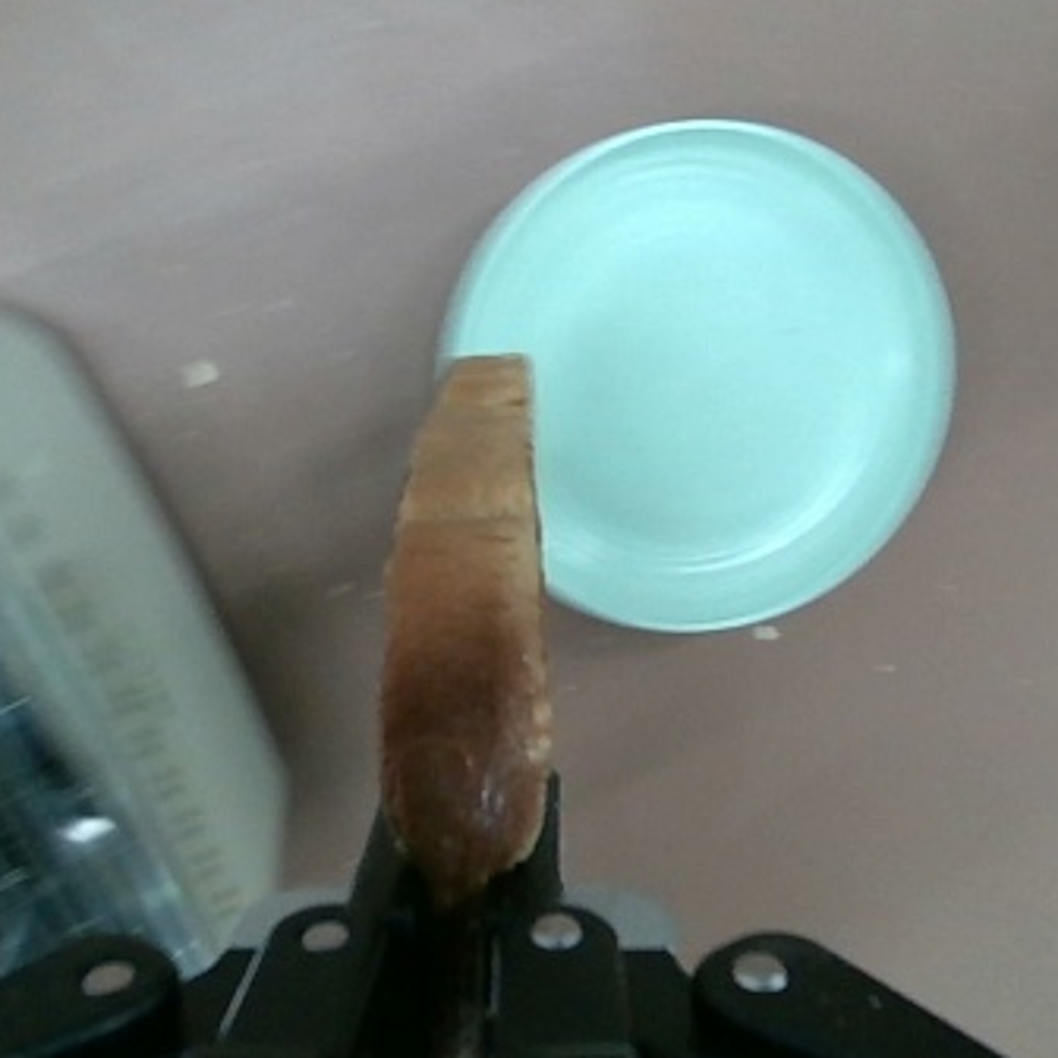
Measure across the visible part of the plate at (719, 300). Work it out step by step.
Actual size ≈ 20.0 cm
Opposite edges: (612, 140), (818, 594)
Size in pixels = √((818 - 612)² + (594 - 140)²) = 499 px
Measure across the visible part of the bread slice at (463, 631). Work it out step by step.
Actual size ≈ 1.7 cm
Opposite edges: (388, 631), (540, 631)
Size in pixels = 540 - 388 = 152 px
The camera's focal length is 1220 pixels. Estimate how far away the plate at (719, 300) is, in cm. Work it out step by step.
Distance = focal length × actual size / size in pixels = 1220 × 20.0 / 499 = 48.9 cm
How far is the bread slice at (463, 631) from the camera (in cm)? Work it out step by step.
Distance = focal length × actual size / size in pixels = 1220 × 1.7 / 152 = 13.6 cm
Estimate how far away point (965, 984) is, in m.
0.558
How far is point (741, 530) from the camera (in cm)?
50.0
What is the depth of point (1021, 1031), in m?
0.567
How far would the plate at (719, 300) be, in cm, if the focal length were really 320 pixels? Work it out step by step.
Distance = focal length × actual size / size in pixels = 320 × 20.0 / 499 = 12.8 cm
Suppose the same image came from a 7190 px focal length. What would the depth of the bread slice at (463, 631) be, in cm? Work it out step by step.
Distance = focal length × actual size / size in pixels = 7190 × 1.7 / 152 = 80.4 cm
